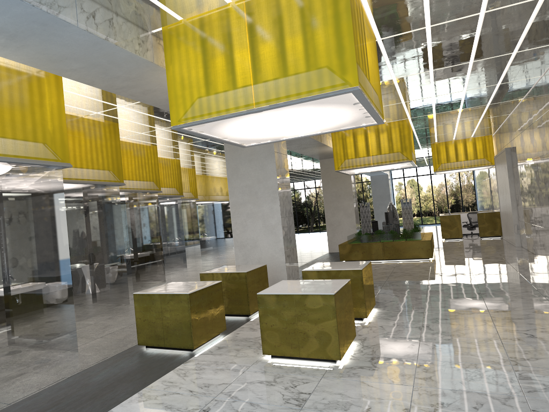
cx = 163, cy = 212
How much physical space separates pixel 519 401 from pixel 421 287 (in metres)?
8.31

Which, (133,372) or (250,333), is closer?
(133,372)

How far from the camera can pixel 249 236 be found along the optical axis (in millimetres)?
14315

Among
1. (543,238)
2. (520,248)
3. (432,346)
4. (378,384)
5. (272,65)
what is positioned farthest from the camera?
(520,248)

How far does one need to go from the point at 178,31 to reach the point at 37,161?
11.7 feet

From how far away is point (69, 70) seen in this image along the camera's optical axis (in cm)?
813

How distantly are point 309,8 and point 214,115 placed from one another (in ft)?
6.84

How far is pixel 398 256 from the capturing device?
1953 centimetres

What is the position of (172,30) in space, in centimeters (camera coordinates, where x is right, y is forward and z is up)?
(17, 794, 316)

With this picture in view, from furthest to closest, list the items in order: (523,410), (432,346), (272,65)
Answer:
(432,346)
(272,65)
(523,410)

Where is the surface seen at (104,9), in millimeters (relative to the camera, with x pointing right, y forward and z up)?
(-897, 7041, 3123)

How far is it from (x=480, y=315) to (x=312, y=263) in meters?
12.1

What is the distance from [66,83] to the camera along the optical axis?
1054 centimetres

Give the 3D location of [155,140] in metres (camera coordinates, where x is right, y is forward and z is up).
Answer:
(-0.32, 18.58, 2.95)

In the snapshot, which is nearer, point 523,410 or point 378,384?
point 523,410

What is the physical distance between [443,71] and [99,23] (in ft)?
33.0

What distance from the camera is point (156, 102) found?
10.8 metres

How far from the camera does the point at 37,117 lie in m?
8.99

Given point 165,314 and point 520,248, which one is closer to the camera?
point 165,314

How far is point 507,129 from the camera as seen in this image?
69.2 ft

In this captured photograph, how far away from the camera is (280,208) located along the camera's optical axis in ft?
45.4

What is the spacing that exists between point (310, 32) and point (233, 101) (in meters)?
1.50

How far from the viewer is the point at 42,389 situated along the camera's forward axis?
7.42m
